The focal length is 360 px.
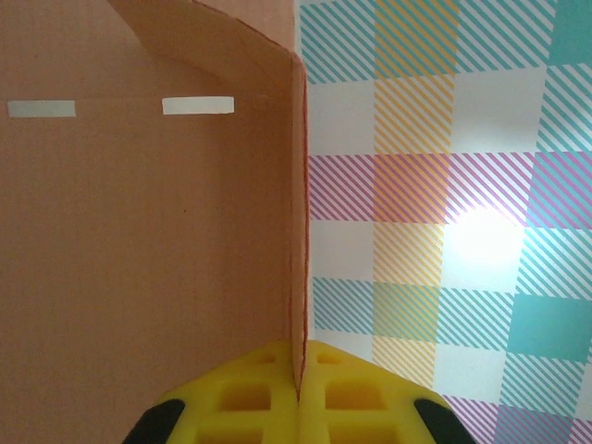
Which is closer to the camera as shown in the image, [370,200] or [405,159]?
[405,159]

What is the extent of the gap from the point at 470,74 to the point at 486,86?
0.02 m

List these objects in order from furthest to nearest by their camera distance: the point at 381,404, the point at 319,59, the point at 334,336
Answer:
the point at 334,336 > the point at 319,59 > the point at 381,404

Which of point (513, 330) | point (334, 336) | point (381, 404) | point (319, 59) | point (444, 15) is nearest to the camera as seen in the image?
point (381, 404)

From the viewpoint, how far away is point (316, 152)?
469 mm

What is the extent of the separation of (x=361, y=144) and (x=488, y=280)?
0.23 m

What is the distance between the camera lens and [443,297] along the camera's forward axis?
0.48 m

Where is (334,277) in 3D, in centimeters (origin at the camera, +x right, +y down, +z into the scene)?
(6.1, 7.7, 51.8)

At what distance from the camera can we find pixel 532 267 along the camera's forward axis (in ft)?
1.43

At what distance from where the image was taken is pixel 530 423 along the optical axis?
19.64 inches

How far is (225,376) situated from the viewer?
2.85 inches

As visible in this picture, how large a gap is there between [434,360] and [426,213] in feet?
0.72

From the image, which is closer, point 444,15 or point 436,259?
point 444,15

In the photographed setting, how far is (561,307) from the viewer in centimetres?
43.9

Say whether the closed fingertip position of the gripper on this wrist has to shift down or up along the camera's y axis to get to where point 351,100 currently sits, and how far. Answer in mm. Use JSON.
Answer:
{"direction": "up", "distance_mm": 184}

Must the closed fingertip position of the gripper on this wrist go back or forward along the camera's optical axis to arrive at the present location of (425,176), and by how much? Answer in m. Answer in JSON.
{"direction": "forward", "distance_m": 0.347}

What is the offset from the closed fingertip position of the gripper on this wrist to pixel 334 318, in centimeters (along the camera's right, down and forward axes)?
(6.2, 10.7, 44.8)

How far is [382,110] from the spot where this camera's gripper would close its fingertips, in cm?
39.3

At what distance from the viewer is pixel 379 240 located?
482 mm

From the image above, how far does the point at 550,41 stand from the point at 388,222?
0.25 m

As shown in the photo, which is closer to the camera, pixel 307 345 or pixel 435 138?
pixel 307 345

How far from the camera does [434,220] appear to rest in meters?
0.45

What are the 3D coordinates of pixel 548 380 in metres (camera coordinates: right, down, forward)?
(0.336, 0.207, 0.472)

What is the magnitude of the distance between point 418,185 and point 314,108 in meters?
0.16

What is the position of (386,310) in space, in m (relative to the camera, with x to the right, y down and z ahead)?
(0.133, 0.123, 0.511)

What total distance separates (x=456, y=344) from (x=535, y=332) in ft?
0.31

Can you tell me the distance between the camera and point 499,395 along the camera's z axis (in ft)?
1.64
